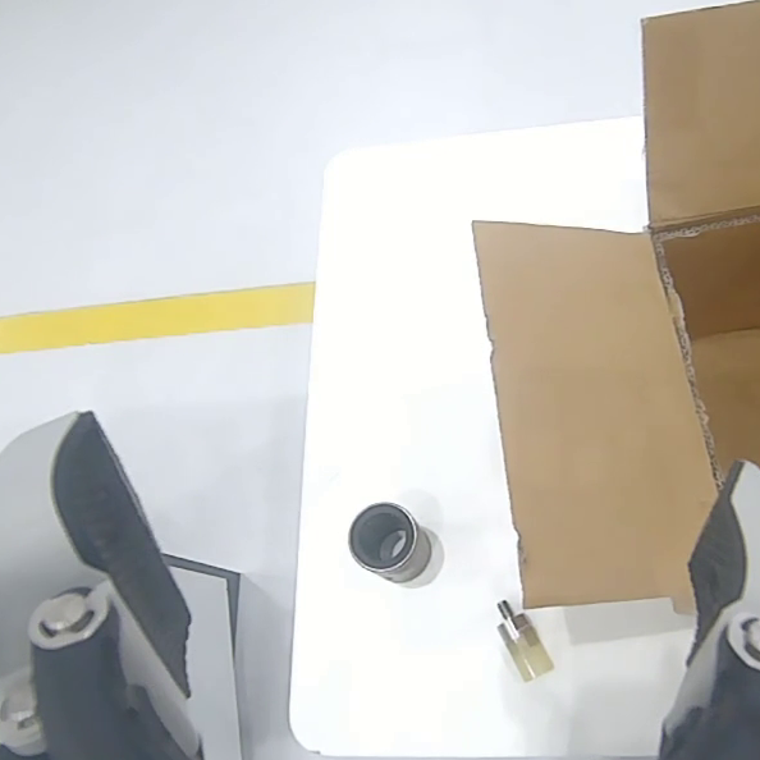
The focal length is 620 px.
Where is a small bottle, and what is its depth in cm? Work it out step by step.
Position in the image: (518, 635)
Edge pixels: (501, 601), (540, 676)
Size in pixels = √((540 − 501)² + (676 − 601)²) = 85 px
Physical size ≈ 6.3 cm
Depth = focal length × physical size / size in pixels = 620 × 6.3 / 85 = 46.0 cm
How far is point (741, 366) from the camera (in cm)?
52.1
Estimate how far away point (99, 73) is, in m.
1.650
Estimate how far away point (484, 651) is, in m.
0.476
